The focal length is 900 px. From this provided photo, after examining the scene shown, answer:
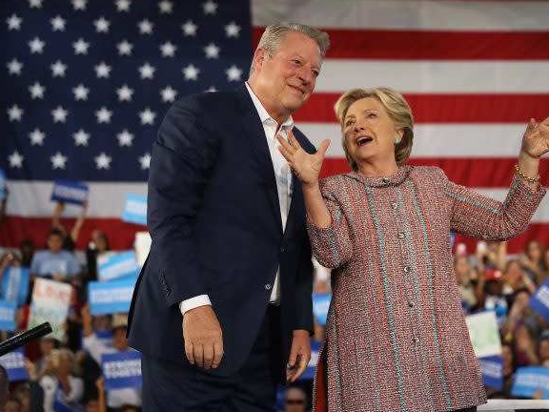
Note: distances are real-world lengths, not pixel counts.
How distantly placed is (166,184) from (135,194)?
6.88 m

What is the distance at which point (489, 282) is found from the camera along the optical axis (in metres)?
6.96

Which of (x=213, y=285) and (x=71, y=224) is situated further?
(x=71, y=224)

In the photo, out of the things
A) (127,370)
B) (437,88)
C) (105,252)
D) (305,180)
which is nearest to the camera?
(305,180)

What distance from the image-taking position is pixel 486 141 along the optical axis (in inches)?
344

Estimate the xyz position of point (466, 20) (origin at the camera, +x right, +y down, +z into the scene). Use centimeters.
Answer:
(189, -182, 885)

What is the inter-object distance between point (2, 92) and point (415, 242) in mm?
7307

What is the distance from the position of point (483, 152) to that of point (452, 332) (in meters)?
7.08

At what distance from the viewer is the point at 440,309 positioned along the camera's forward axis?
187cm

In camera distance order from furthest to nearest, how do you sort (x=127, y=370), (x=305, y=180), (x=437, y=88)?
(x=437, y=88)
(x=127, y=370)
(x=305, y=180)

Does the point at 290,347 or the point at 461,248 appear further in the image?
the point at 461,248

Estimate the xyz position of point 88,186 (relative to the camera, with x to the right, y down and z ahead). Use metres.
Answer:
(-1.72, -0.18, 8.41)

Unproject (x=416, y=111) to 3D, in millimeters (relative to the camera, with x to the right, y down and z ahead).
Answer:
(1369, -917, 8710)

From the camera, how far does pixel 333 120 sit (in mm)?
8716

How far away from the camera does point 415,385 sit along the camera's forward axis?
1805 mm

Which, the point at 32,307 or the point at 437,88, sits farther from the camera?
the point at 437,88

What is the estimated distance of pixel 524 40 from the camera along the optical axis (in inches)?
348

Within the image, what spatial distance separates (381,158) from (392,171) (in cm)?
4

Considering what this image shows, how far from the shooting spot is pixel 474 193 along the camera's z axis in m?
2.03

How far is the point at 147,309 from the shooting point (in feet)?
6.13

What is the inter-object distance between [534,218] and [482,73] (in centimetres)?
150

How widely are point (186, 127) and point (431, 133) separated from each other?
704 centimetres

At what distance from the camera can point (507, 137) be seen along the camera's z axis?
8.74m
